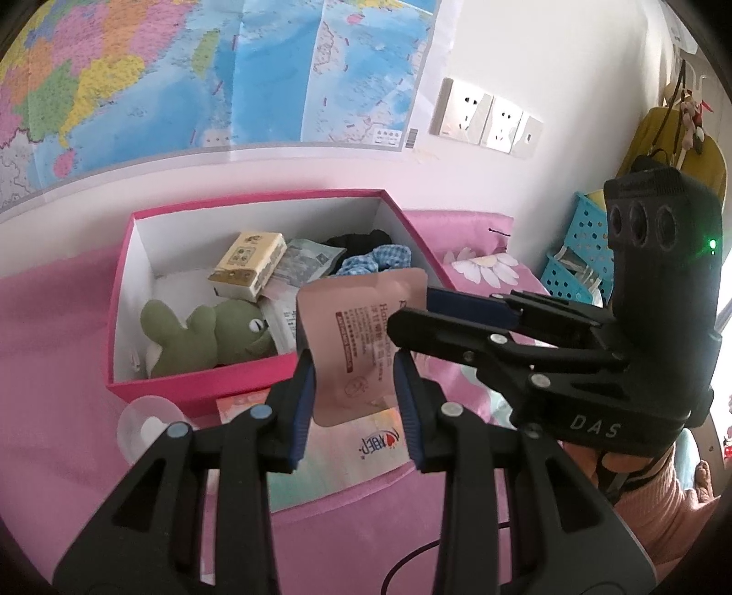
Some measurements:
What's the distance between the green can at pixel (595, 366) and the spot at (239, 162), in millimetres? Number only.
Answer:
Not visible
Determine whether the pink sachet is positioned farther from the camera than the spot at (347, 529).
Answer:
No
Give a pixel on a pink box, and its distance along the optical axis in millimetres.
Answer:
(201, 384), 148 mm
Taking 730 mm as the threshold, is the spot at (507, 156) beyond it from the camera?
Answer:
No
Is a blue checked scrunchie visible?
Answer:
Yes
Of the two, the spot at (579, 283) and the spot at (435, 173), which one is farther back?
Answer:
spot at (579, 283)
